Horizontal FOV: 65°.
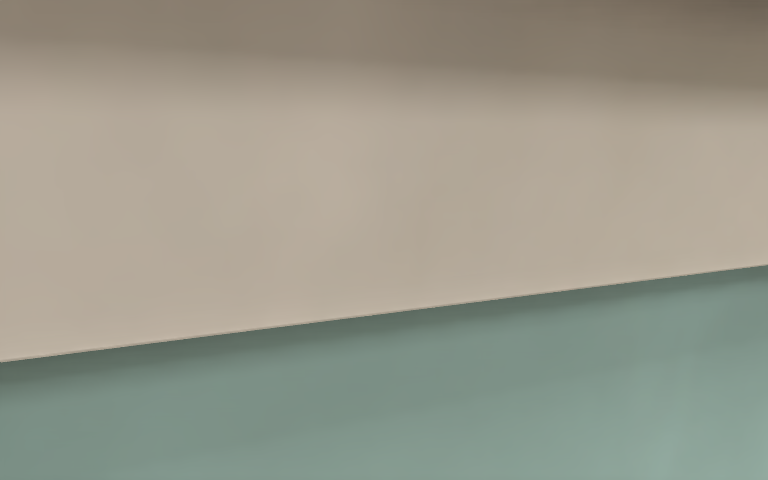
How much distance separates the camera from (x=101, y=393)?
34.7 centimetres

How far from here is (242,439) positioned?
390 mm

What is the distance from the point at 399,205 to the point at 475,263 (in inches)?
2.39

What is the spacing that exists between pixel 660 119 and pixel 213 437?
0.346m

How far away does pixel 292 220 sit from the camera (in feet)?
0.952

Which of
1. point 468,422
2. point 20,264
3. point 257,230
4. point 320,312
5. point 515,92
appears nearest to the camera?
point 20,264

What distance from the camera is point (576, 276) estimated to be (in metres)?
0.376

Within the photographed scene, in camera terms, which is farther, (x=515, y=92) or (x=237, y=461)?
(x=237, y=461)

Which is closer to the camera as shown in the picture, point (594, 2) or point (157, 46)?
point (157, 46)

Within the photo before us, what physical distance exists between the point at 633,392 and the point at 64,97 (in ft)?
1.656

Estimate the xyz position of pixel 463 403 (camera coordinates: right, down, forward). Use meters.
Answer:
(0.061, 0.126, 0.462)

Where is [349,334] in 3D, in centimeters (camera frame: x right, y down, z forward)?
(-2.3, 6.4, 40.8)

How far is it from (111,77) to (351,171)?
113 millimetres

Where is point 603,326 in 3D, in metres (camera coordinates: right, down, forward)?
(0.186, 0.073, 0.510)

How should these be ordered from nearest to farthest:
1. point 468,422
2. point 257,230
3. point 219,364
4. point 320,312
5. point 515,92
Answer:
point 257,230 → point 320,312 → point 515,92 → point 219,364 → point 468,422

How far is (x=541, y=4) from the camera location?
12.78 inches

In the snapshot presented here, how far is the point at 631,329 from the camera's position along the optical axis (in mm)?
526

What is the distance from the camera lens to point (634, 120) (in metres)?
0.370

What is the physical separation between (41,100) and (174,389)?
0.636 ft

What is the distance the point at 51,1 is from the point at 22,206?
81 millimetres

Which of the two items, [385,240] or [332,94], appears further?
[385,240]

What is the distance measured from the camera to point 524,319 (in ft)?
1.546

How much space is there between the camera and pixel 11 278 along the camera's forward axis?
24.5 cm
